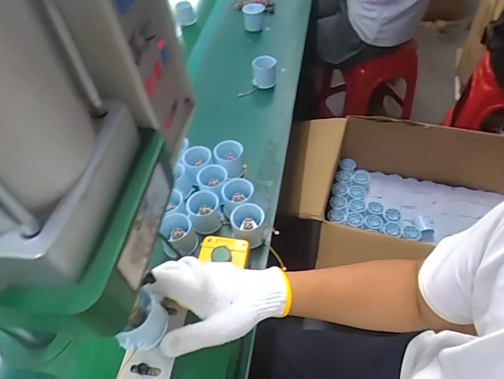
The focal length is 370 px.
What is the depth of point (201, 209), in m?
0.586
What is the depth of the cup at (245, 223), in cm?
58.5
